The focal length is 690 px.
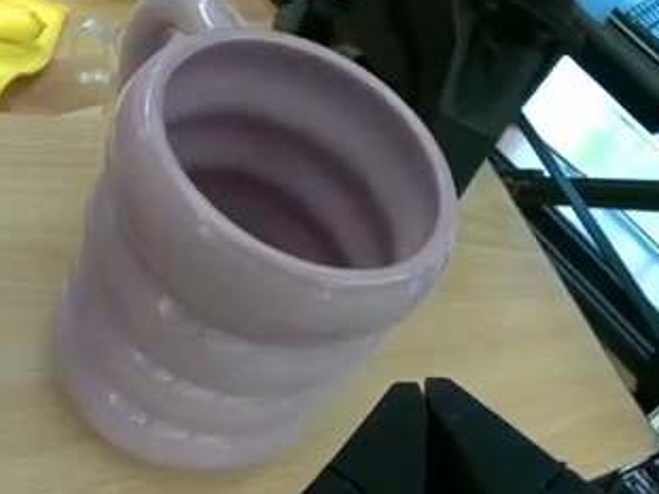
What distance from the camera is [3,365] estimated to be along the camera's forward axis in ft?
0.669

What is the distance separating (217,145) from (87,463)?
3.92 inches

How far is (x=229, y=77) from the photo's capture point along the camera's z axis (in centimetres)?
16.9

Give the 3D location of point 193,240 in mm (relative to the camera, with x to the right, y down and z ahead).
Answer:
(-25, -1, 129)

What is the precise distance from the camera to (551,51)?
235mm

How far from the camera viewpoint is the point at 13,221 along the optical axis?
23.6 cm

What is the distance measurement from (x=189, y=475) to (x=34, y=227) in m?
0.101

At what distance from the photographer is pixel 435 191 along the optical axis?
162mm

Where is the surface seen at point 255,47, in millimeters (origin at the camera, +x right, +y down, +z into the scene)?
(-18, -47, 166)

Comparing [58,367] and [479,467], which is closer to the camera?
[479,467]

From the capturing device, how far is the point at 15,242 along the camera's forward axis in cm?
23.1

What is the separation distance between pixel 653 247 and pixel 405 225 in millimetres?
2425

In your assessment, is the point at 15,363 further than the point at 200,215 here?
Yes

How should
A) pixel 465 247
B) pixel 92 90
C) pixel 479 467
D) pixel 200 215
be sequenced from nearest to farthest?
pixel 479 467
pixel 200 215
pixel 465 247
pixel 92 90

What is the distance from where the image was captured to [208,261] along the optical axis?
0.427ft

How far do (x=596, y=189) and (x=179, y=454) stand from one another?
0.463 m

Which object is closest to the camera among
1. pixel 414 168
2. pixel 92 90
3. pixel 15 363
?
pixel 414 168

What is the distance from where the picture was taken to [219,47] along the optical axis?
161 mm

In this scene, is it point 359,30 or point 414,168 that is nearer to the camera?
point 414,168

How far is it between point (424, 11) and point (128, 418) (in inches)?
6.32

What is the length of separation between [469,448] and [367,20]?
210 millimetres

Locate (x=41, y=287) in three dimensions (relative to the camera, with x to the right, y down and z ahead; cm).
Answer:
(-9.4, 1.3, 22.5)

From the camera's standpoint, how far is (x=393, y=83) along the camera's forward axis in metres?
0.250
